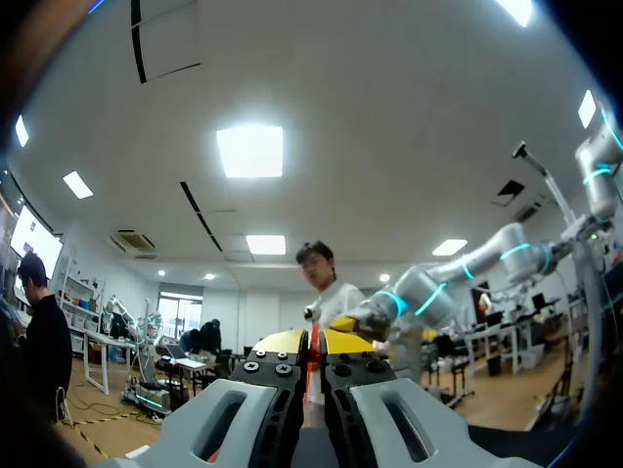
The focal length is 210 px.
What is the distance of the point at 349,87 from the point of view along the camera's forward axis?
1.290 meters

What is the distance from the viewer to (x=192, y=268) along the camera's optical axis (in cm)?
382.1

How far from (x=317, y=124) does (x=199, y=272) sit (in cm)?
387.3

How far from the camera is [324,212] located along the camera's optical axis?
8.746 feet

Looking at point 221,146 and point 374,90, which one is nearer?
point 374,90

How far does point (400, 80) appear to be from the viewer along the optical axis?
1183 mm

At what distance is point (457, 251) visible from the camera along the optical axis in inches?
154.87

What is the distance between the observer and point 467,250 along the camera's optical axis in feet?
13.096

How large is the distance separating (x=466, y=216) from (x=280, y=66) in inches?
134.44

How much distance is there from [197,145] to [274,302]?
4006 mm

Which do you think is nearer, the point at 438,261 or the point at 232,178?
the point at 232,178

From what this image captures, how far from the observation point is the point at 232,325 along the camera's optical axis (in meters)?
4.419

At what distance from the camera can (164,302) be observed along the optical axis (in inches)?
176.13

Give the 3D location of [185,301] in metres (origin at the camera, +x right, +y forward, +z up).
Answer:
(-3.365, 4.566, -1.744)

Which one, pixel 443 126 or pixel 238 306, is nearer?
pixel 443 126

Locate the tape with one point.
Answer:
(312, 362)

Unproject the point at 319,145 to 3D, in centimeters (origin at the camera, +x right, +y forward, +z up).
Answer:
(6.8, 178.4, 81.4)

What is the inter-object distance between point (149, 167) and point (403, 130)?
2.643 metres
